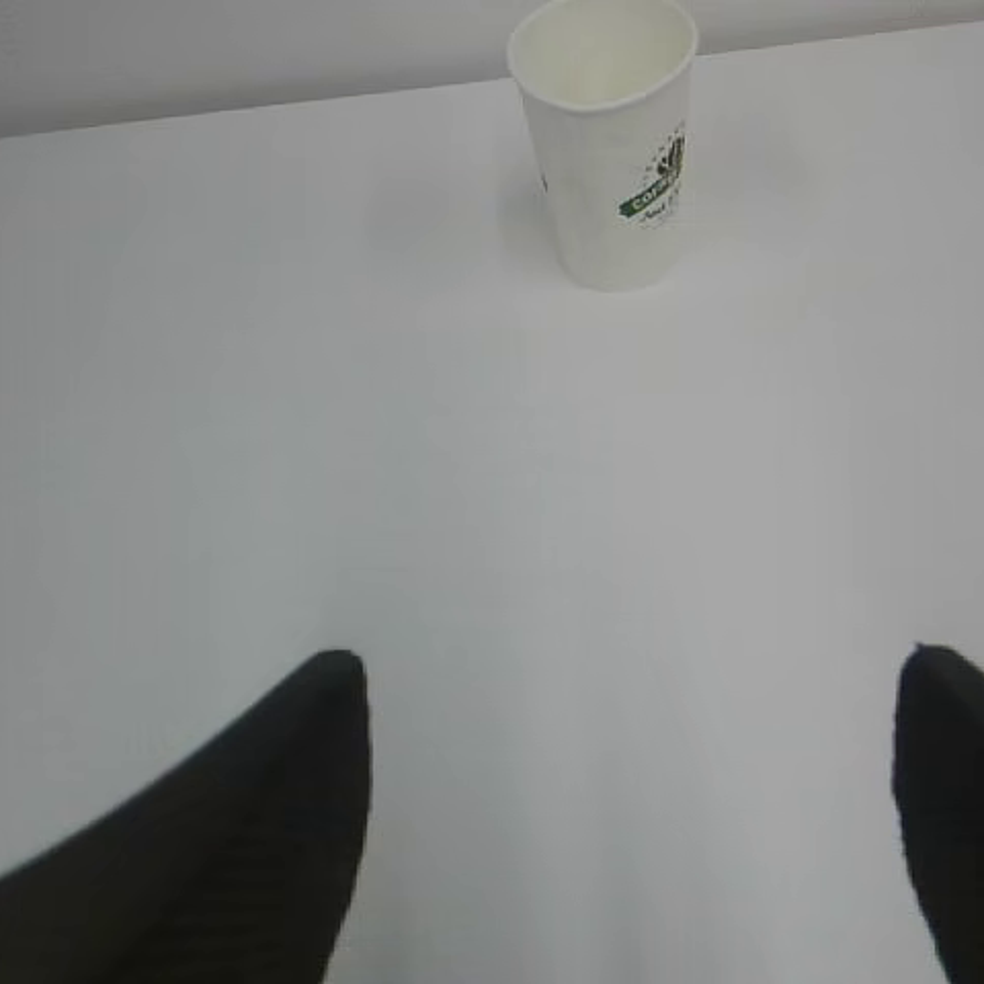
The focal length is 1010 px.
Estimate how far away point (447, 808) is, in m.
0.349
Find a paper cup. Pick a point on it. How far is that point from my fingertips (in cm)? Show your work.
Where the fingertips would meet: pixel (632, 723), depth ≈ 12.0 cm
Paper cup: pixel (607, 140), depth ≈ 42.0 cm
Ahead = object depth − fingertip depth = 42.0 − 12.0 = 30.0 cm
Right of the fingertips ≈ -0.4 cm
Down from the fingertips ≈ -16.4 cm
Total distance = √(ahead² + right² + down²) = √(30.0² + (-0.4)² + (-16.4)²) = 34.2 cm
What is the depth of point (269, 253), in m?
0.538
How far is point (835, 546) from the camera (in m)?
0.401
